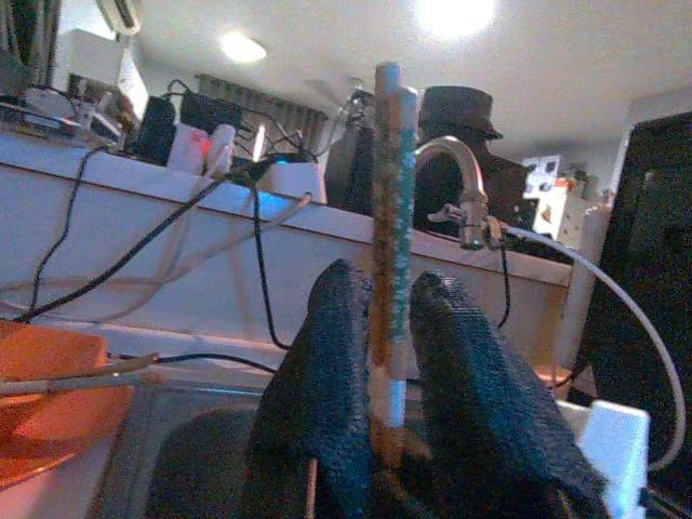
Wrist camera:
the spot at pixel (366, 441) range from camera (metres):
0.060
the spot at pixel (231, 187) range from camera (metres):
0.520
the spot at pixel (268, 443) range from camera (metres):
0.061
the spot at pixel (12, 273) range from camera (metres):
0.453
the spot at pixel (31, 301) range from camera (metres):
0.456
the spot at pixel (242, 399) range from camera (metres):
0.490
